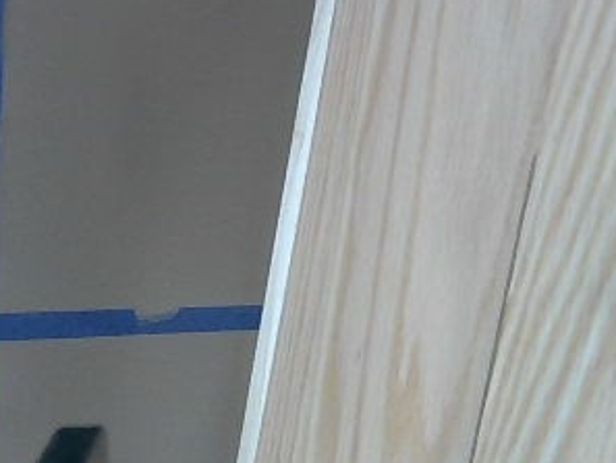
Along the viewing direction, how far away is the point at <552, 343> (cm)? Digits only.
20.9
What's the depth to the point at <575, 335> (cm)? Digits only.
20.2
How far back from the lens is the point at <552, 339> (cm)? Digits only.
20.9
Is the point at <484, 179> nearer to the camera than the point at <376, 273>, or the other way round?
point at <484, 179>
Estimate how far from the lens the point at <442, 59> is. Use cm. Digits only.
27.9
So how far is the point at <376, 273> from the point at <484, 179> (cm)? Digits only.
5.7
